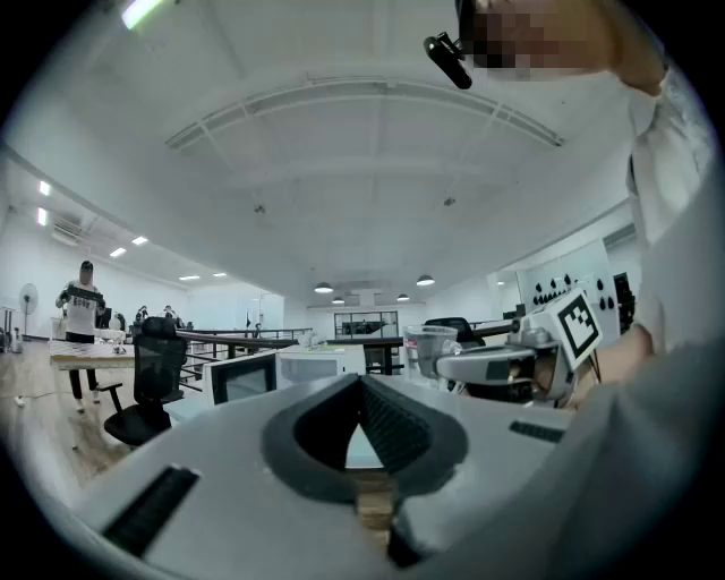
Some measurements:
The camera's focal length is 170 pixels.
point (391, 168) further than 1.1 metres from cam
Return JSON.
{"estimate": true}
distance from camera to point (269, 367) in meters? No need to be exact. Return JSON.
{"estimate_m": 0.7}
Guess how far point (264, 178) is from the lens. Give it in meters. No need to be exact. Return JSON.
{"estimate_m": 2.3}
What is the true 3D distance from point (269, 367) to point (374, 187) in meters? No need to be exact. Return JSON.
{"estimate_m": 3.0}
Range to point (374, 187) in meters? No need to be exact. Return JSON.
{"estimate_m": 2.7}
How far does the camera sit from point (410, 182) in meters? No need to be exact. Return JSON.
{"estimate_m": 2.6}
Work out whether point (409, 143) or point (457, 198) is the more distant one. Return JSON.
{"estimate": "point (457, 198)"}
